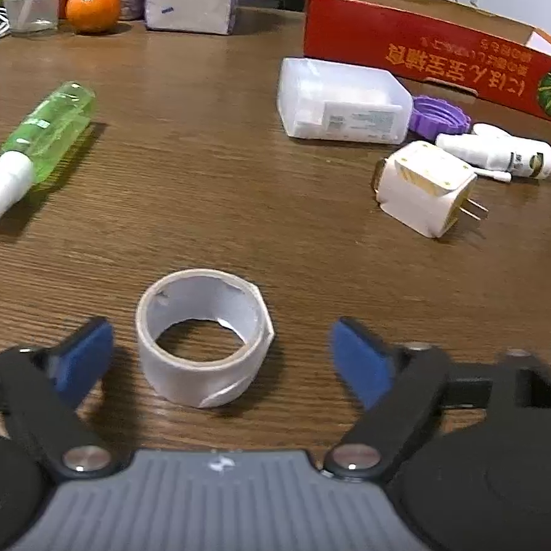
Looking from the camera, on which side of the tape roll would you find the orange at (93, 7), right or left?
Left.

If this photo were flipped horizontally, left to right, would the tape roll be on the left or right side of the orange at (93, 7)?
Left.

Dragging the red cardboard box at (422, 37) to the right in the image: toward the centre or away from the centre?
Away from the centre.

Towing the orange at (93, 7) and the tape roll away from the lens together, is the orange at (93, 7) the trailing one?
No.

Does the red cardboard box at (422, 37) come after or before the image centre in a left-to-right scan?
After.

